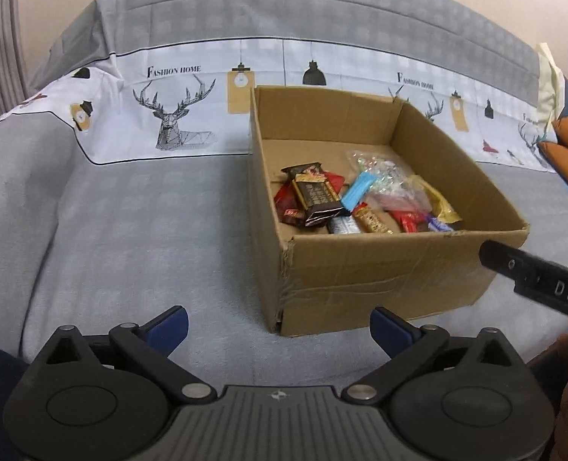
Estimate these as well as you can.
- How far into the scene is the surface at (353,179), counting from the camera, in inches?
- Looks like 16.0 inches.
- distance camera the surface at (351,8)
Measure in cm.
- 52.5 centimeters.
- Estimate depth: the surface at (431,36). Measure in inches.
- Maybe 22.6 inches.
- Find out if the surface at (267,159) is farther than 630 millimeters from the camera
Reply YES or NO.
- NO
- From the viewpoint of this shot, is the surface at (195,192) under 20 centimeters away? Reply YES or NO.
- NO
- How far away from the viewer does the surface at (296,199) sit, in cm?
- Estimated at 34.6 centimeters.
